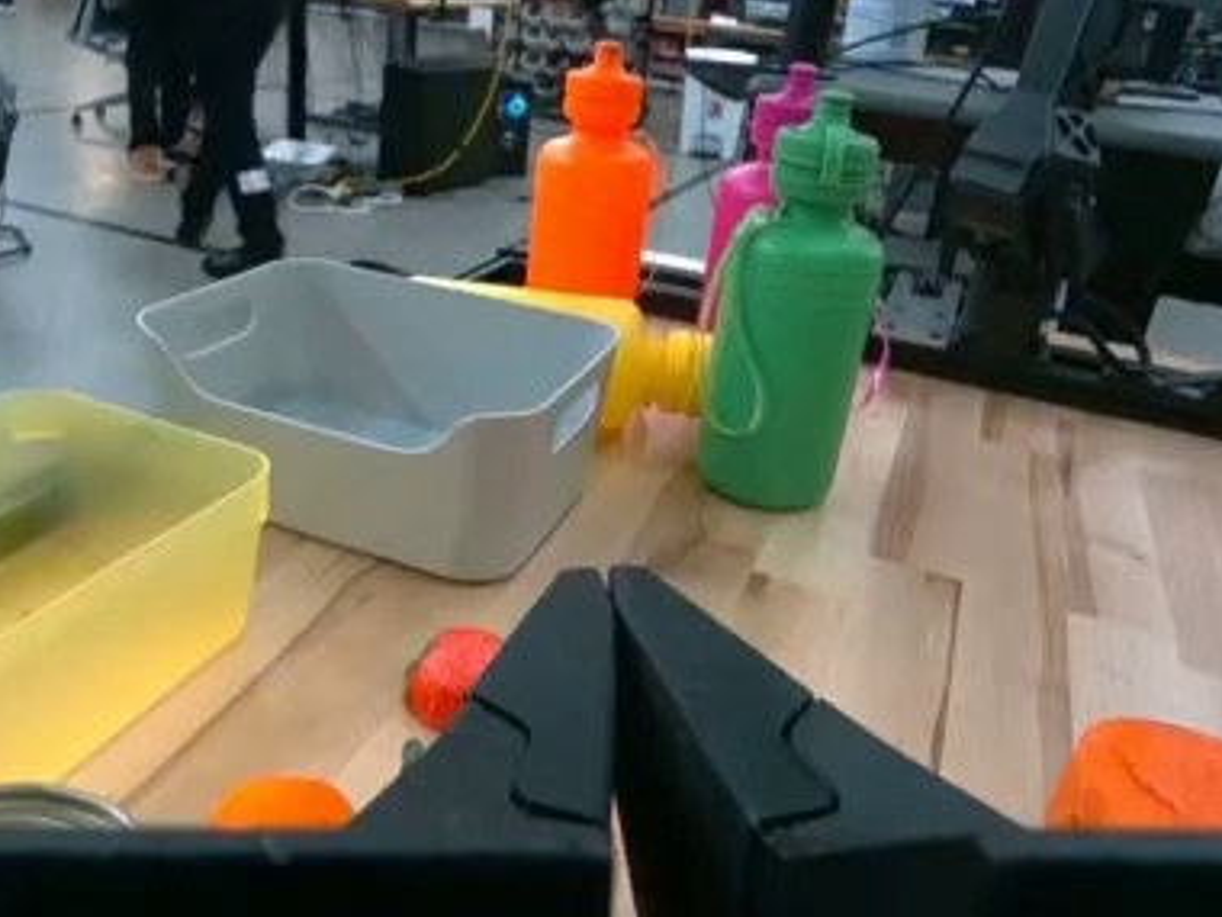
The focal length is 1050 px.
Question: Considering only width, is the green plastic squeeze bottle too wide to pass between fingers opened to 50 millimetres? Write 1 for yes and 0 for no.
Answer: 1

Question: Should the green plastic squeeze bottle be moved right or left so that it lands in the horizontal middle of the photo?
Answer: Left

